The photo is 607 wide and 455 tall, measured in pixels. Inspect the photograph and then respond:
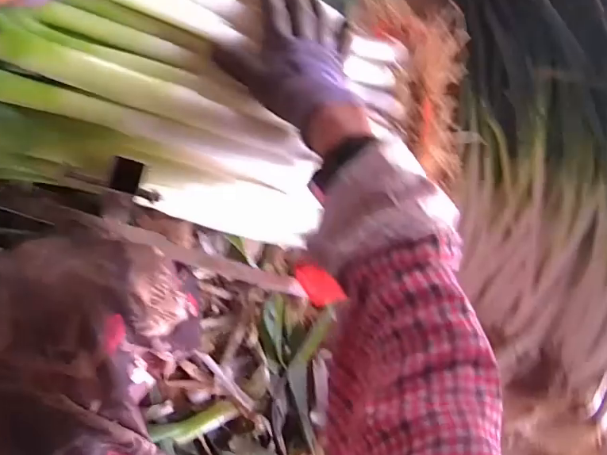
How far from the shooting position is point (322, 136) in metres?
0.383

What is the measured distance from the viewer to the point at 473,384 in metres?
0.269

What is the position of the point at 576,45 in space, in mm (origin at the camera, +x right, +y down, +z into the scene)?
(609, -328, 866)

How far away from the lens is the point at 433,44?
0.508 meters

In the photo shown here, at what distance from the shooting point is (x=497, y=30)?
97.8cm

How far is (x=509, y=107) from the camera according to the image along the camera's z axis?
938 mm

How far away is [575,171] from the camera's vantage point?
0.843m

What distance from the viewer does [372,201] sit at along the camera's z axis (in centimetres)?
33.8

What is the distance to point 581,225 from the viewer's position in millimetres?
826

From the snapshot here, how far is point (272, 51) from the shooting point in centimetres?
43.0
